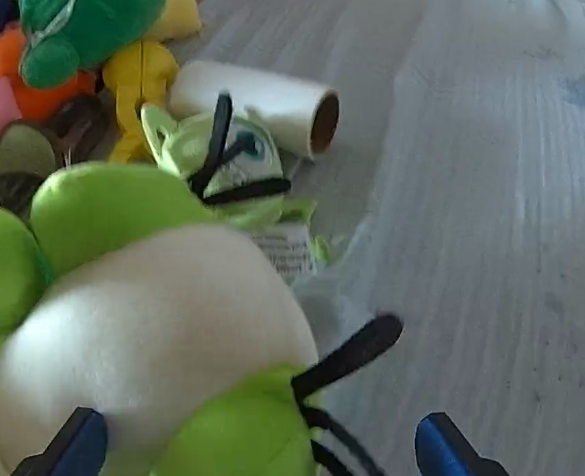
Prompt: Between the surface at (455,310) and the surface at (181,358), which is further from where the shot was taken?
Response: the surface at (455,310)

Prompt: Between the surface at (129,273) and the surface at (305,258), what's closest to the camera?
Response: the surface at (129,273)

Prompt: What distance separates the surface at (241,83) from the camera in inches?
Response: 9.6 inches

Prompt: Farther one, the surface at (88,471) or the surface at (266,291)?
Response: the surface at (266,291)

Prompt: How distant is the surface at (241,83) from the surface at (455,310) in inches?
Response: 6.9 inches

